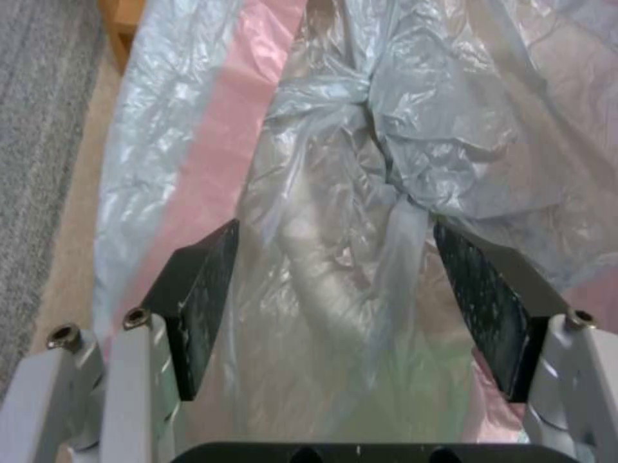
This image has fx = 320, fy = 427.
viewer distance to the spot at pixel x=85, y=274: 371 mm.
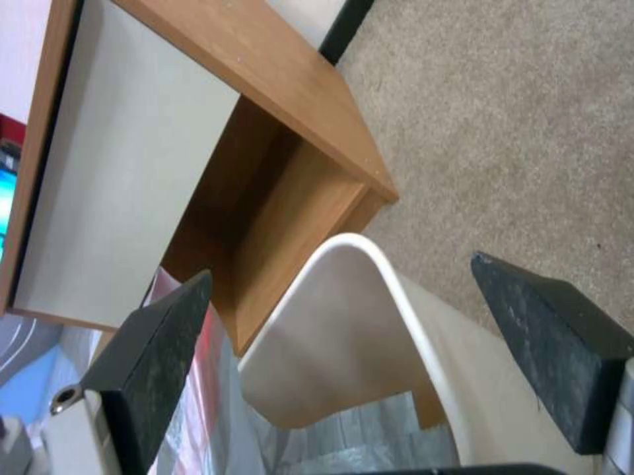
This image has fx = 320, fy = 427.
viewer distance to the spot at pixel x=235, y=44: 387 mm.
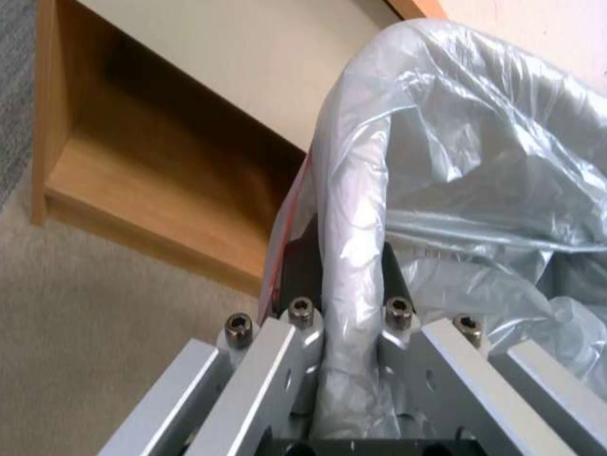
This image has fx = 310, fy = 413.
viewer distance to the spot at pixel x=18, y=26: 538 mm.
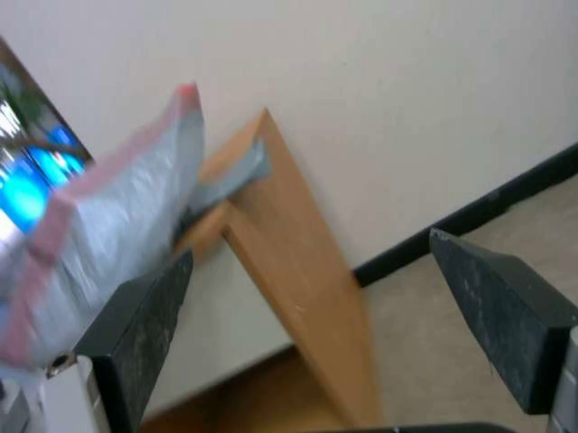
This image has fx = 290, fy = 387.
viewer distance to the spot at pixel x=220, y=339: 407 mm.
